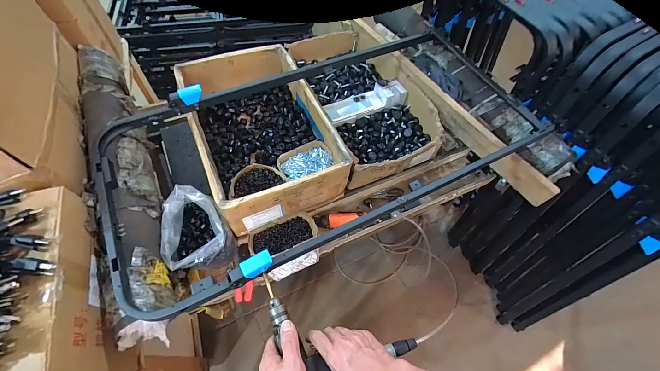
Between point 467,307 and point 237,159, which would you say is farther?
point 467,307

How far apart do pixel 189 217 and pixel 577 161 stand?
112.5 centimetres

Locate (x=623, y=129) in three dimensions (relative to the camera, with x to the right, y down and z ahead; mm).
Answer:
(773, -148, 768)

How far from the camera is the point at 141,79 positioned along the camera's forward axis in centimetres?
129.2

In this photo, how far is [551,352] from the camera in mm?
1351

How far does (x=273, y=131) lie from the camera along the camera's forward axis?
96.8 cm

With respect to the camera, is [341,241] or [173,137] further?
[173,137]

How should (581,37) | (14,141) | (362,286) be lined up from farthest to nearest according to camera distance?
(362,286) > (581,37) > (14,141)

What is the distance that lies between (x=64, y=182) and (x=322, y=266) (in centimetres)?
111.7

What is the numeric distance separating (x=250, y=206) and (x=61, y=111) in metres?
0.49

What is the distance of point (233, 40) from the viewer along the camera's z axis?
1.58 meters

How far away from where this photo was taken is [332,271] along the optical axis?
1444 mm

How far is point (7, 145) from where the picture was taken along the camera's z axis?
1.693 ft

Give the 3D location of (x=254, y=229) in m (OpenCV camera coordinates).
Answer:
(-0.206, 0.121, 0.795)

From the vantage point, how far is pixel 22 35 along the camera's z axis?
0.60 m

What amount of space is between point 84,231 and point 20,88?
302 millimetres

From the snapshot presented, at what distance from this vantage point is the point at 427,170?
104.9 cm

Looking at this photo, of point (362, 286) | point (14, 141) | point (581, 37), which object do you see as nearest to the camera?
point (14, 141)

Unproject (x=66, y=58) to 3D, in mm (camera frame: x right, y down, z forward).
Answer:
(-701, -338, 776)

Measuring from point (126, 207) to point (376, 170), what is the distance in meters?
0.61

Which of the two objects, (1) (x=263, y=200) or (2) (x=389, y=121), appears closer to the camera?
(1) (x=263, y=200)

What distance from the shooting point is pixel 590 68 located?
0.77 metres

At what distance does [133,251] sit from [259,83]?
51.8 centimetres
